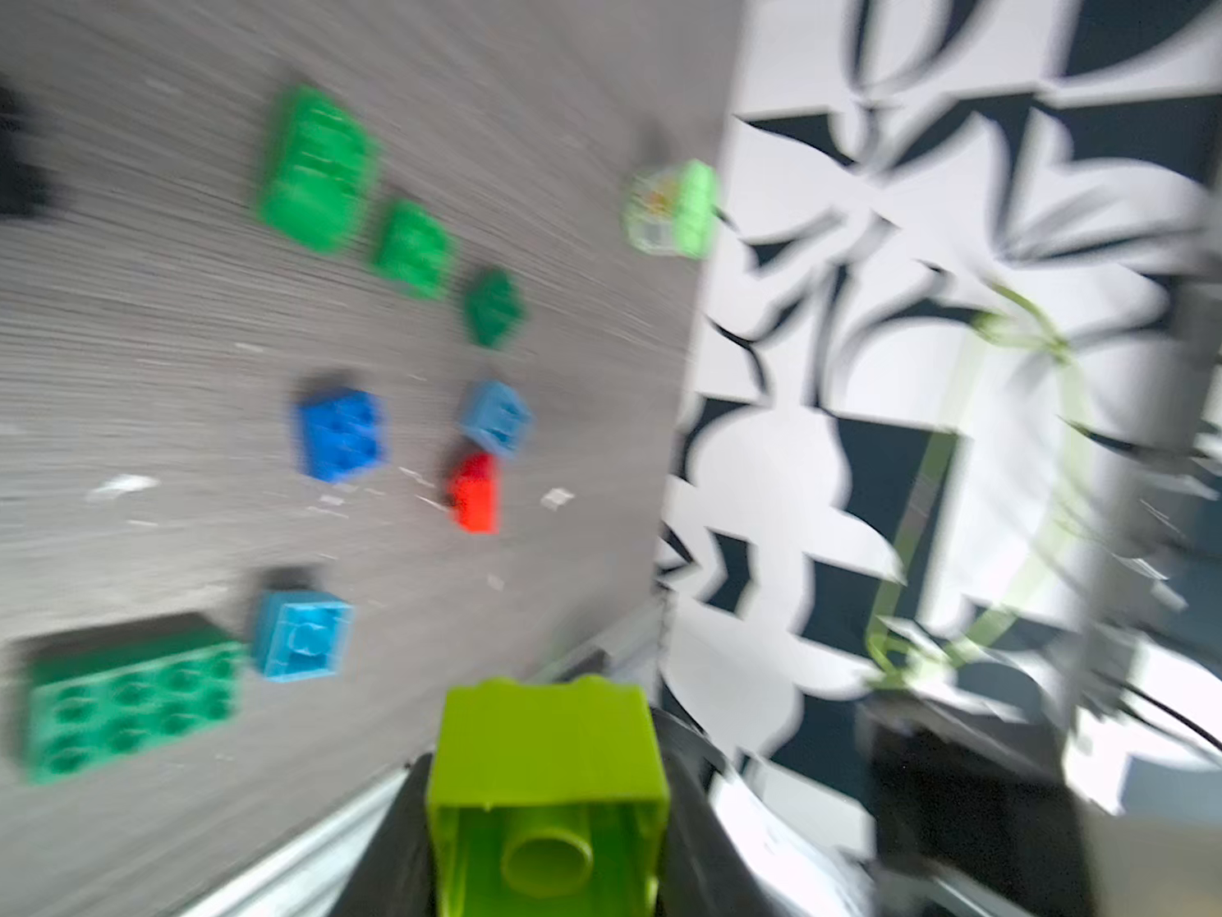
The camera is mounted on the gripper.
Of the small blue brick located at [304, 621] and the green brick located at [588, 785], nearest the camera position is the green brick.
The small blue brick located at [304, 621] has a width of 4.0 cm.
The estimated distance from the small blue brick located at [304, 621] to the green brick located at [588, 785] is 21.3 cm.
